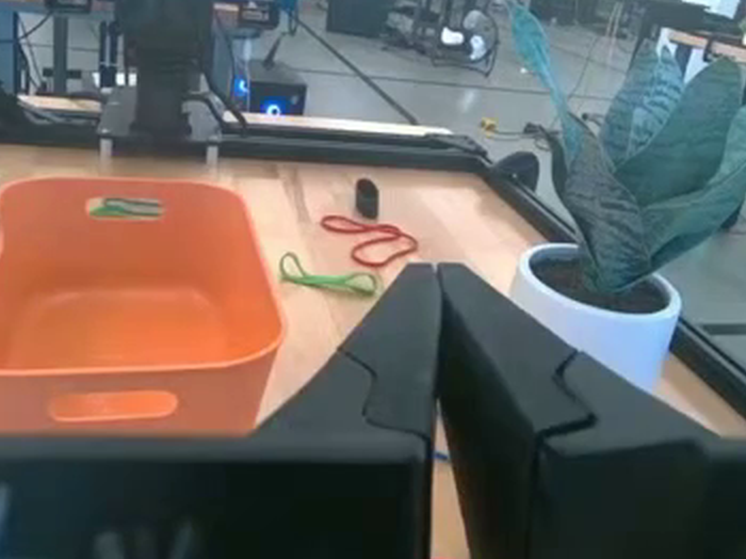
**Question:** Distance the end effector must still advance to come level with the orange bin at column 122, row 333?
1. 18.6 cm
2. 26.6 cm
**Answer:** 2

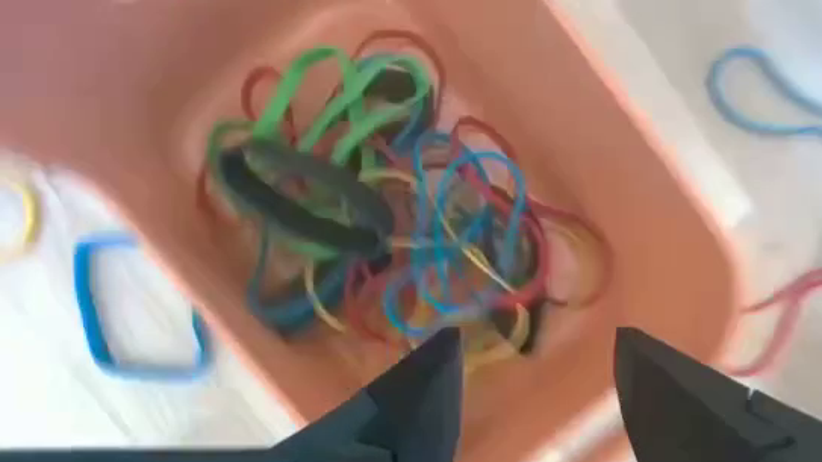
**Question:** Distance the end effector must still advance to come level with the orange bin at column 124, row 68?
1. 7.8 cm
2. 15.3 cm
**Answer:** 1

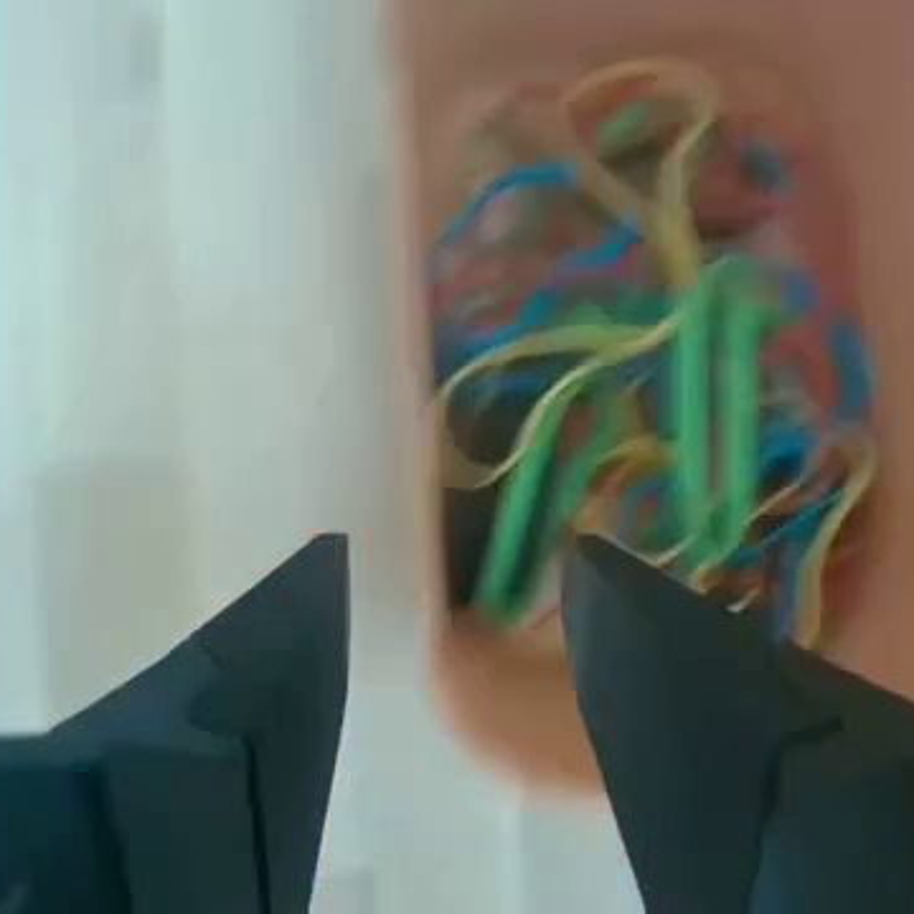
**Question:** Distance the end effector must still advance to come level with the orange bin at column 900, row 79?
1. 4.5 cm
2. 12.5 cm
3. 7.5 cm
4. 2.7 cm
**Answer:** 2

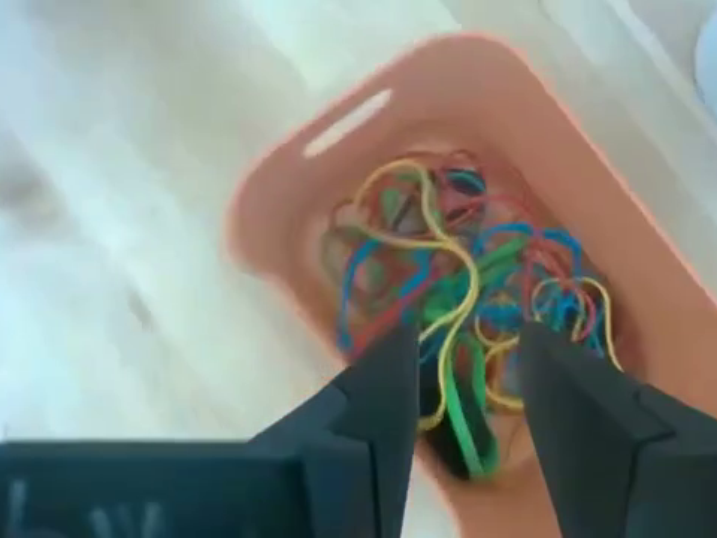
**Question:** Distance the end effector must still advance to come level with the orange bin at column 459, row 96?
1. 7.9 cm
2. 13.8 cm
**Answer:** 2

